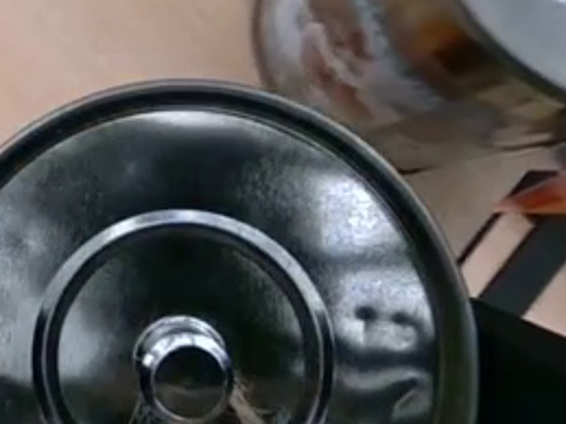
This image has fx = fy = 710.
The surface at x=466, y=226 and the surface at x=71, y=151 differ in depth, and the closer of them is the surface at x=71, y=151.
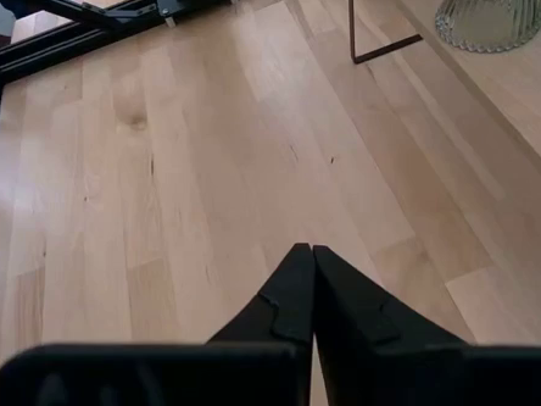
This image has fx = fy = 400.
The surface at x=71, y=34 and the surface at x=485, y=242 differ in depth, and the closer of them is the surface at x=485, y=242.
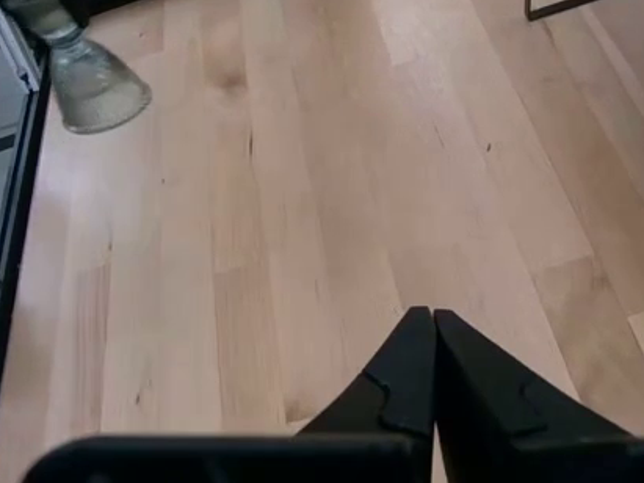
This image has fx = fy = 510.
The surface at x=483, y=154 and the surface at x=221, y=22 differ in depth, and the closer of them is the surface at x=483, y=154.
